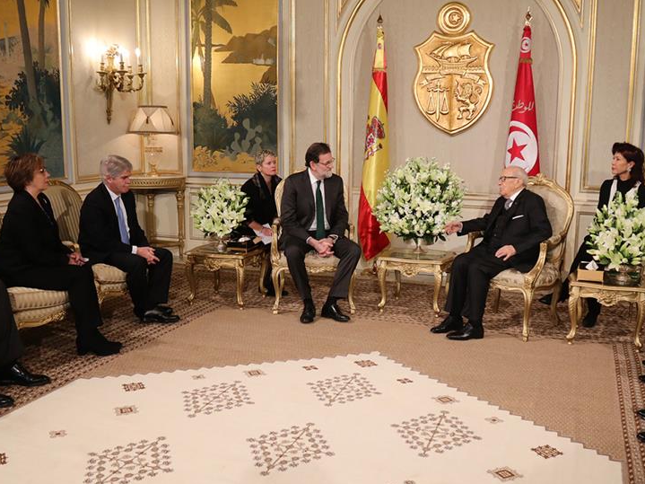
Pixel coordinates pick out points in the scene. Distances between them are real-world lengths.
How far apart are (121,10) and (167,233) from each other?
9.06 ft

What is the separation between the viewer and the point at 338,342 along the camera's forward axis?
20.6 ft

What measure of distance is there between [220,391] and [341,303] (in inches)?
110

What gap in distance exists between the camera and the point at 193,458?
408cm

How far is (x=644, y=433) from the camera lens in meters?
4.34

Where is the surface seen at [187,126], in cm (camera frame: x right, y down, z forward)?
(-170, -145, 950)

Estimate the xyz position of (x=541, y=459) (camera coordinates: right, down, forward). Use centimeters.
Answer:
(121, 120, 406)

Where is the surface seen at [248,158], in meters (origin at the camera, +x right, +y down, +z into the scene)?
(-0.90, -1.02, 9.25)

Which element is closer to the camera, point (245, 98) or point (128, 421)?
point (128, 421)

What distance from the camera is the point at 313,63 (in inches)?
350

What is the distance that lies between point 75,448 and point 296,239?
3366 mm

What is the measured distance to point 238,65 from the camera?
30.2 ft

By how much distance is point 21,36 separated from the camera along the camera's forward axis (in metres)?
7.52

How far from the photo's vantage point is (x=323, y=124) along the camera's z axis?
888cm

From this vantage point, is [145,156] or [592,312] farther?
[145,156]

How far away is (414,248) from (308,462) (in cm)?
370

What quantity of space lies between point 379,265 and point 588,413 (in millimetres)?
2813

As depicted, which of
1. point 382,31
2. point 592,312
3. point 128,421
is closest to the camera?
point 128,421

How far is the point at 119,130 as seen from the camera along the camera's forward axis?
919 cm

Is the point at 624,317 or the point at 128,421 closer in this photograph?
the point at 128,421

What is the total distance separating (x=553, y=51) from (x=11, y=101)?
5.56 m

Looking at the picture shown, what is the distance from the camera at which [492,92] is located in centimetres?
825

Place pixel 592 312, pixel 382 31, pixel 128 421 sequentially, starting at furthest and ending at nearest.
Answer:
1. pixel 382 31
2. pixel 592 312
3. pixel 128 421
